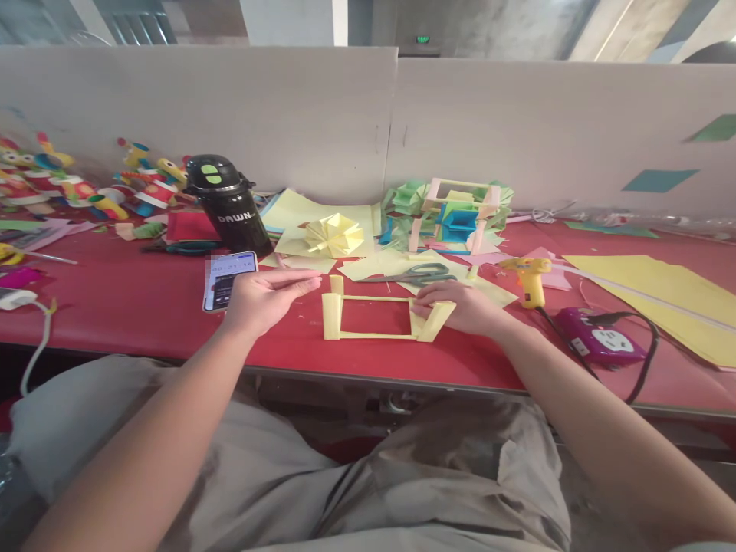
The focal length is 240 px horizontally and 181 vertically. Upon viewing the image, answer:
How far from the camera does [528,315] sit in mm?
395

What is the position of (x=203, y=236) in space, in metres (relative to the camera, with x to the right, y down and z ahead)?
(-0.372, -0.119, 0.532)

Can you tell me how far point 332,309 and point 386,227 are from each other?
0.378m

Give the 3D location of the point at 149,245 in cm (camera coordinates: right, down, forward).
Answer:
(-48.0, -9.0, 51.4)

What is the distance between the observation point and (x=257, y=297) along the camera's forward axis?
0.259 m

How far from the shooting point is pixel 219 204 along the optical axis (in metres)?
0.395

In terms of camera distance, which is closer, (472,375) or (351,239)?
(472,375)

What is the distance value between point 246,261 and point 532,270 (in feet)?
1.550

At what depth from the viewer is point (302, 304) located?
1.279 ft

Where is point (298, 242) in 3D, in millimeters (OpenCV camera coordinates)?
(-155, -97, 524)

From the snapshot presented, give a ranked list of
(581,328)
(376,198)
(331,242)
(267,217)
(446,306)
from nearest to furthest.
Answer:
1. (446,306)
2. (581,328)
3. (331,242)
4. (267,217)
5. (376,198)

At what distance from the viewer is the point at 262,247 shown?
1.608 ft

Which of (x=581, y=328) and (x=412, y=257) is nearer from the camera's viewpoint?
(x=581, y=328)

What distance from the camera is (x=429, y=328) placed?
1.018 ft

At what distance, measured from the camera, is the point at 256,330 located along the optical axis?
0.839 ft

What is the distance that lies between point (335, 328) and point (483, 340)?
7.99 inches

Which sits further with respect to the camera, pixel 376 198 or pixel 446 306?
pixel 376 198

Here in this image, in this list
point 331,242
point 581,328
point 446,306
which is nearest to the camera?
point 446,306

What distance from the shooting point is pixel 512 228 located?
0.654 meters

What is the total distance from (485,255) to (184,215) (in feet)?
2.174

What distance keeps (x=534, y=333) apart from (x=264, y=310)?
31.4cm

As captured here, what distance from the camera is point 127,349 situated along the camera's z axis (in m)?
0.321

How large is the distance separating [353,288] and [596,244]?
0.636m
